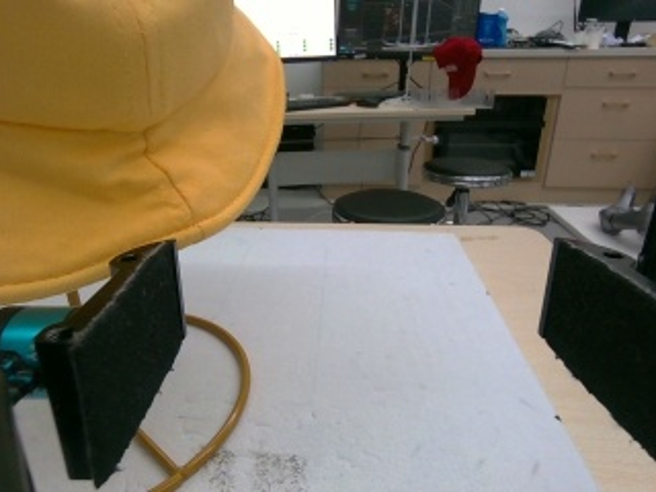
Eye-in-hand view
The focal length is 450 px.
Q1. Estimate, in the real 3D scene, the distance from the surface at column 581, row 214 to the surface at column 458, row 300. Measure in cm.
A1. Approximately 250.3 centimetres

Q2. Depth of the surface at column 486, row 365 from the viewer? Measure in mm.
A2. Approximately 259 millimetres

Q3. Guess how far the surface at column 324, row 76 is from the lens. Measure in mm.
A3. Approximately 2533 millimetres

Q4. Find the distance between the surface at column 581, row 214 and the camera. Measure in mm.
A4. Approximately 2464 millimetres

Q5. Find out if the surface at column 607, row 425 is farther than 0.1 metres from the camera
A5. Yes

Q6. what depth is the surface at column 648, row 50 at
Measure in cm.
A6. Approximately 243.8 centimetres

